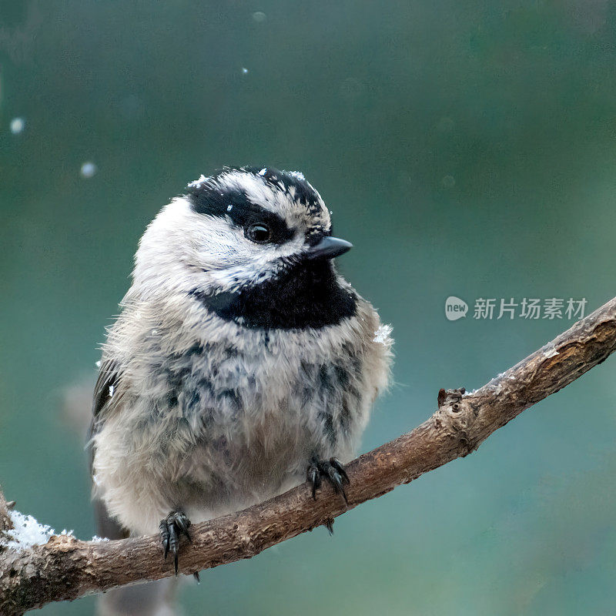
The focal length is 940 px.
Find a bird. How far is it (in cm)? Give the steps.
Pixel: (233, 357)
Edges: (165, 557), (298, 172)
Apparent size = sqrt((298 - 165)^2 + (557 - 172)^2) = 407 px
Real size: about 8.3 cm
Depth = focal length * real size / apparent size = 940 * 8.3 / 407 = 19.2 cm
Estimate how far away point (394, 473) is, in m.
0.18
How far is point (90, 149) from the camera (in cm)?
22.0
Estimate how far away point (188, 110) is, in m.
0.22
